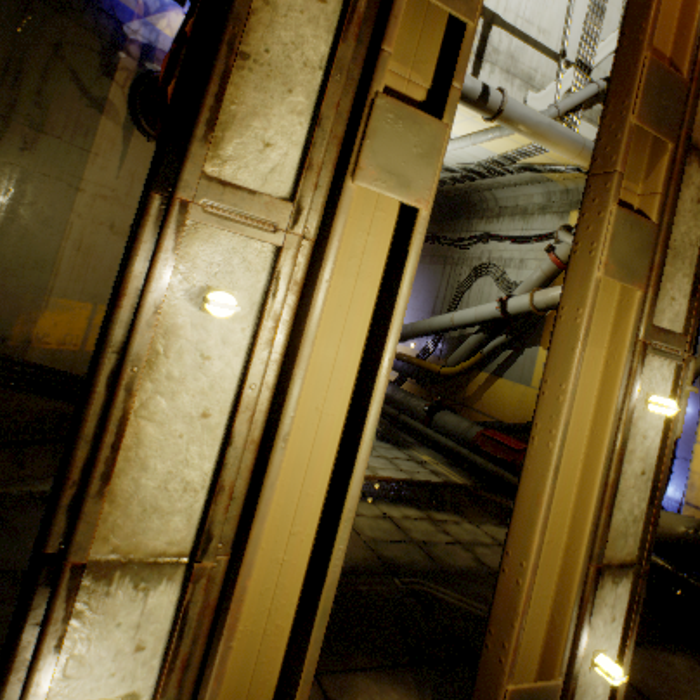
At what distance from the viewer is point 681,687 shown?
5572 mm

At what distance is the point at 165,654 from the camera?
2.73 meters

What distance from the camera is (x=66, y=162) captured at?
6013 millimetres

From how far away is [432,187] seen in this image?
2.74 m

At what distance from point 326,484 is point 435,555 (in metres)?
4.90

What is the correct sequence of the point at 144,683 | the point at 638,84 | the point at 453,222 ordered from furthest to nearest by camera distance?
the point at 453,222 > the point at 638,84 > the point at 144,683

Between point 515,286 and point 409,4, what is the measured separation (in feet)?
40.6

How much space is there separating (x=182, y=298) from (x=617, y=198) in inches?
105

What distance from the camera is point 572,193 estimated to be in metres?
13.0

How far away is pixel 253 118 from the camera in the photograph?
2.44 meters

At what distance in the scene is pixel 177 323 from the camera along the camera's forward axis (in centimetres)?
249

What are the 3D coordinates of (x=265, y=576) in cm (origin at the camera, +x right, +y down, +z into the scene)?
(-39, 107, 296)

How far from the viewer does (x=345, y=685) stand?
460 centimetres

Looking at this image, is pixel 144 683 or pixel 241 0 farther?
pixel 144 683

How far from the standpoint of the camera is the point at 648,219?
3483 millimetres

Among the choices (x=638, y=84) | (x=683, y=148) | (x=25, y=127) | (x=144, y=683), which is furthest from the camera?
(x=25, y=127)

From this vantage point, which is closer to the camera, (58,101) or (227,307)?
(227,307)

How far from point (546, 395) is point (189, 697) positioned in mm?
2419

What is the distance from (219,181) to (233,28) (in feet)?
2.17

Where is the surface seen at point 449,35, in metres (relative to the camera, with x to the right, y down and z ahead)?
(0.55, -1.75, 2.83)

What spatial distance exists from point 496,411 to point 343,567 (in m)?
8.82

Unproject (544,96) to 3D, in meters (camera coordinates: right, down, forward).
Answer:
(3.74, -4.87, 9.75)

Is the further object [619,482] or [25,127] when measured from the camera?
[25,127]
